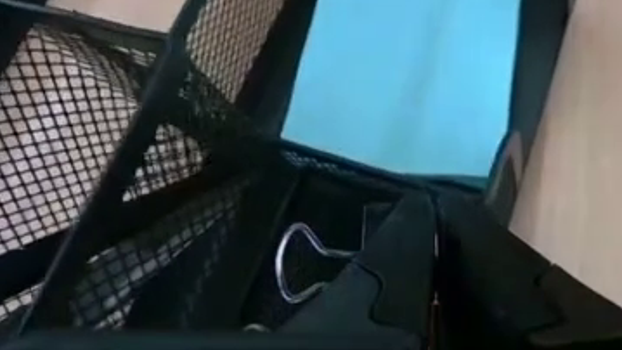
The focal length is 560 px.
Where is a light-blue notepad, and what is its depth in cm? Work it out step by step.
Pixel: (402, 90)
Opposite edges: (303, 51), (511, 72)
Size in pixels = sqrt((511 - 303)**2 + (72 - 51)**2) = 209 px
Real size ~ 7.6 cm
Distance from the camera = focal length * real size / size in pixels = 560 * 7.6 / 209 = 20.4 cm
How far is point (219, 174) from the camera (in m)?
0.168
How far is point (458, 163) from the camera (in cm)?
17.8
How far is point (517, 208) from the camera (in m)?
0.187
